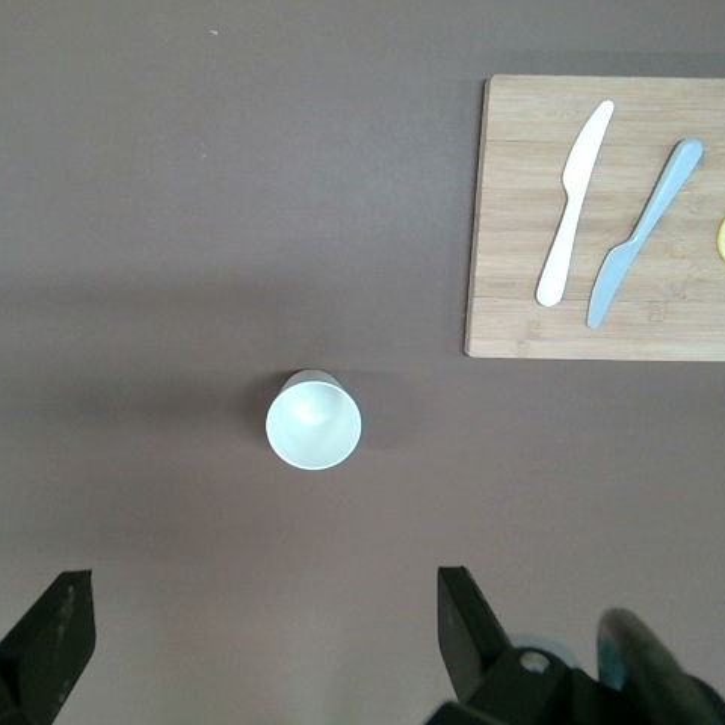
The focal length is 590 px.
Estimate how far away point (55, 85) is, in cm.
49.2
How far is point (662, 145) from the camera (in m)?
0.499
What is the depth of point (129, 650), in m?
0.616
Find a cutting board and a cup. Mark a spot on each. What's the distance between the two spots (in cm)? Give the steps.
Cutting board: pixel (684, 305), depth ~ 52.8 cm
Cup: pixel (311, 416), depth ~ 54.8 cm
Offset in the image plane ~ 35.5 cm
Depth offset = 54.8 - 52.8 = 2.0 cm
Distance = sqrt(offset in the image plane**2 + depth offset**2) = sqrt(35.5**2 + 2.0**2) = 35.6 cm
